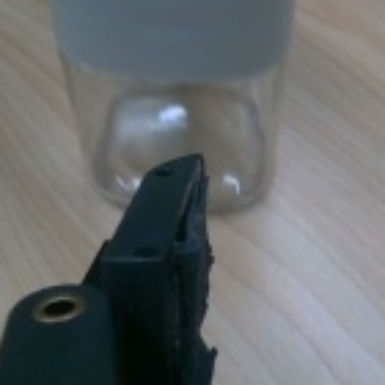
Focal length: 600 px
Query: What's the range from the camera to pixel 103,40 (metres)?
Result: I'd estimate 0.167 metres.
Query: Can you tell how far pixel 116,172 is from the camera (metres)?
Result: Estimated at 0.235 metres.
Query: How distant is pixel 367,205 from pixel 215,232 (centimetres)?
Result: ~6.1 centimetres
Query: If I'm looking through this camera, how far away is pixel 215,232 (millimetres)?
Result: About 224 millimetres from the camera.
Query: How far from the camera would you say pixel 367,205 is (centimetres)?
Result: 23.1 centimetres from the camera.
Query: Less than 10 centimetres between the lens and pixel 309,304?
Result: no
